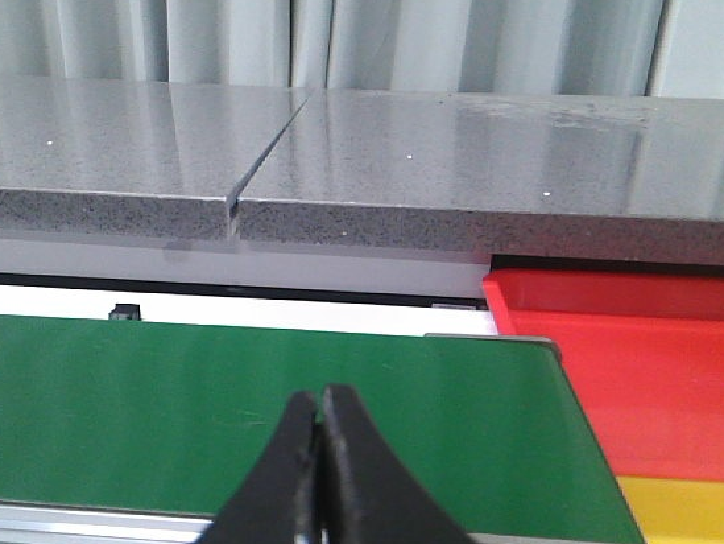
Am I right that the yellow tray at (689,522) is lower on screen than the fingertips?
Yes.
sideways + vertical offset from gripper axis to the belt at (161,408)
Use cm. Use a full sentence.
Aligning the claw with the belt at (161,408) in the tool frame takes 8.0 cm to the left and 11.0 cm down.
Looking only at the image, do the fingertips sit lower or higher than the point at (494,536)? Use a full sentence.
The fingertips are higher in the image.
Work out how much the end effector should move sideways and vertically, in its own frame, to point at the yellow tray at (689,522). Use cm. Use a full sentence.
To center the yellow tray at (689,522) on the tool axis, the gripper moves 18.8 cm to the right and 17.2 cm down.
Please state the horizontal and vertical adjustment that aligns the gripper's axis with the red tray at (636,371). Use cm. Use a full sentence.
To center the red tray at (636,371) on the tool axis, the gripper moves 23.4 cm to the right and 17.7 cm down.
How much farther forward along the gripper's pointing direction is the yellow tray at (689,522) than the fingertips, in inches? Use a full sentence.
The fingertips would draw even with the yellow tray at (689,522) after a forward move of 6.8 in.
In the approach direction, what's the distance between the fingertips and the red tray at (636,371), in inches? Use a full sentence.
The gripper's remaining advance to be level with the red tray at (636,371) is 13.1 in.
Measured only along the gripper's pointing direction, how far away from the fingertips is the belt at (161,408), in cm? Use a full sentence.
Ignoring sideways offset, the belt at (161,408) is ahead of the fingertips along the gripper's pointing direction by 17.7 cm.
